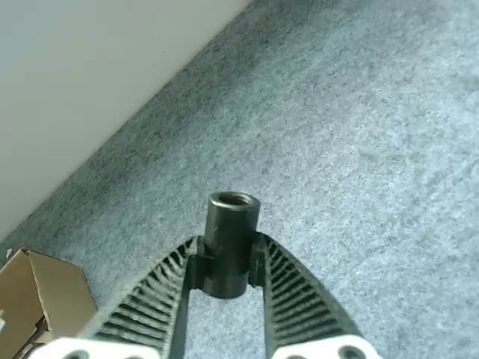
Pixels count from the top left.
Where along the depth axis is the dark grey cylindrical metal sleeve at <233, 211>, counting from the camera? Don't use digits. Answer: One hundred nine millimetres
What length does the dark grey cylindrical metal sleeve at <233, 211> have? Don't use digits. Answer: Thirty-seven millimetres
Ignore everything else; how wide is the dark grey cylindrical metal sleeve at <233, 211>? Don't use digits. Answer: Sixteen millimetres
